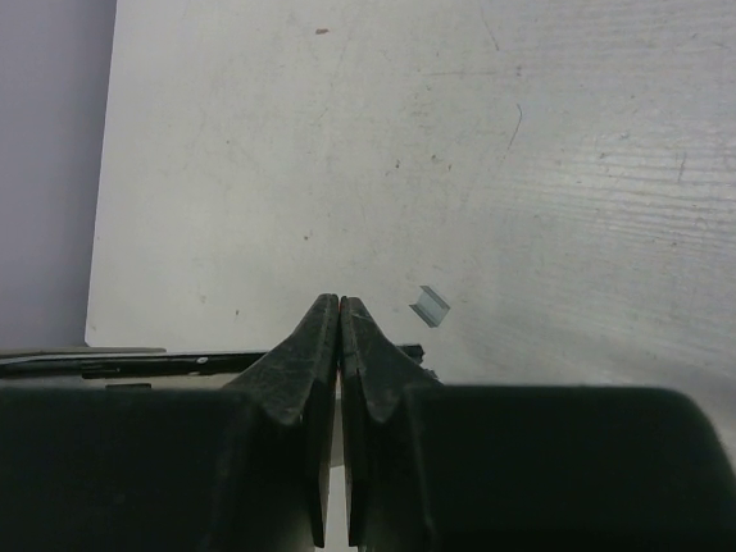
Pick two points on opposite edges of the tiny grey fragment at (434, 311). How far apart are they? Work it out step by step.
Physical size ≈ 1.7 cm
Edges: (419, 296), (443, 320)
Size in the image = √((443 - 419)² + (320 - 296)²) = 34 px
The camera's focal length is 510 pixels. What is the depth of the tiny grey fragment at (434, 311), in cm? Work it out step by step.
Depth = focal length · physical size / size in the image = 510 · 1.7 / 34 = 25.5 cm
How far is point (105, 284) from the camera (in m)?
0.59
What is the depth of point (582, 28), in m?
0.20
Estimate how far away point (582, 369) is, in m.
0.20
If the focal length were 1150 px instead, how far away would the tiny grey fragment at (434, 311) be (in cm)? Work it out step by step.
Depth = focal length · physical size / size in the image = 1150 · 1.7 / 34 = 57.5 cm
